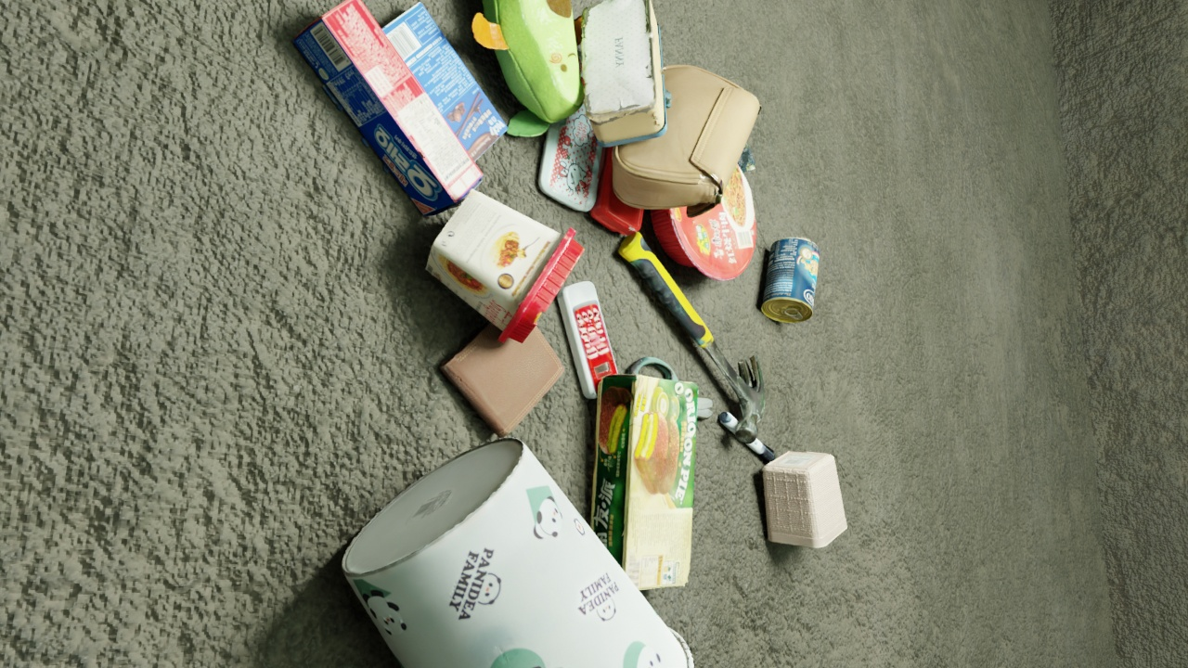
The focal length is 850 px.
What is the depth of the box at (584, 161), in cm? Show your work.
Edges: (556, 123), (618, 231)
Physical span ≈ 15.4 cm
Span in pixels = √((618 − 556)² + (231 − 123)²) = 125 px
Depth = focal length × physical span / span in pixels = 850 × 15.4 / 125 = 104.7 cm
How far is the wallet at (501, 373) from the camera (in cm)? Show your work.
Edges: (470, 404), (546, 338)
Physical span ≈ 10.6 cm
Span in pixels = √((546 − 470)² + (404 − 338)²) = 101 px
Depth = focal length × physical span / span in pixels = 850 × 10.6 / 101 = 89.2 cm
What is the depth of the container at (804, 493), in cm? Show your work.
Edges: (804, 452), (804, 547)
Physical span ≈ 13.5 cm
Span in pixels = 547 − 452 = 95 px
Depth = focal length × physical span / span in pixels = 850 × 13.5 / 95 = 120.8 cm
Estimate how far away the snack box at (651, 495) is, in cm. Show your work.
Edges: (651, 376), (640, 589)
Physical span ≈ 24.8 cm
Span in pixels = √((651 − 640)² + (589 − 376)²) = 213 px
Depth = focal length × physical span / span in pixels = 850 × 24.8 / 213 = 99.0 cm
